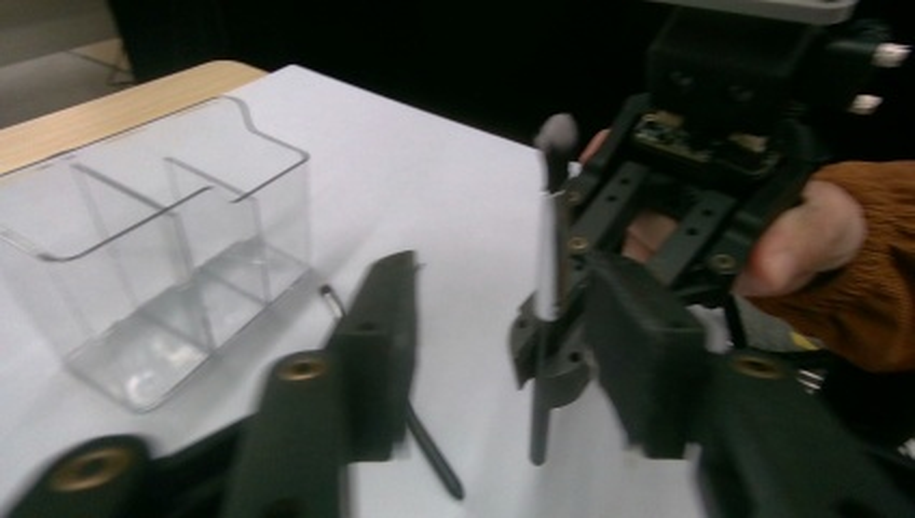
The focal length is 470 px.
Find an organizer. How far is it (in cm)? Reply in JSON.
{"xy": [154, 223], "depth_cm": 17.9}
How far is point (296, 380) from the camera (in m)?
0.07
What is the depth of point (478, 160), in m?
0.46
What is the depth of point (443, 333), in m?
0.29
